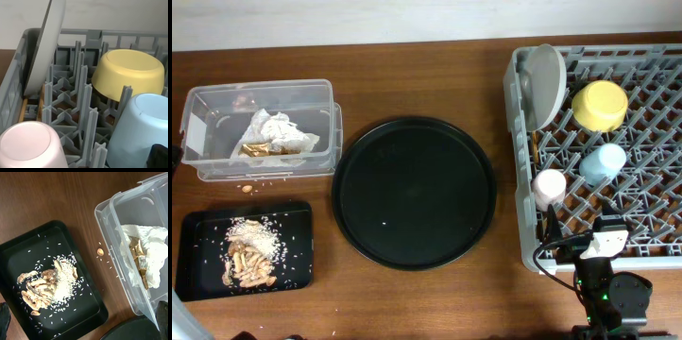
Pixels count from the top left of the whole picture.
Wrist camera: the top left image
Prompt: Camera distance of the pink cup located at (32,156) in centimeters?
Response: 17.4 centimetres

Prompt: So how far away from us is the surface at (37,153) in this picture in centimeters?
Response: 17.6 centimetres

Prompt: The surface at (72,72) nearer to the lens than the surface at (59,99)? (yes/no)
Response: No

